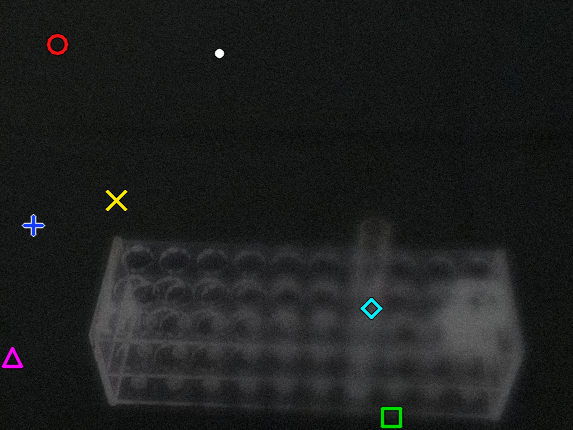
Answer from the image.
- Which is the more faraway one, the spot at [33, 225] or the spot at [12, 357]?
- the spot at [33, 225]
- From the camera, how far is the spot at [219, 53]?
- 800mm
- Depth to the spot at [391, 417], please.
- 511mm
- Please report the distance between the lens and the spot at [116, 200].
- 651mm
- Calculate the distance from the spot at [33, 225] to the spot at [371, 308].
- 301mm
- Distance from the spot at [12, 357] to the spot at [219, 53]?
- 381mm
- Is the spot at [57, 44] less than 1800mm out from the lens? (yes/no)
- yes
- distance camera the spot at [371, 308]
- 459mm
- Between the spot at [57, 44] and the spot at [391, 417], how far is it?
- 508mm
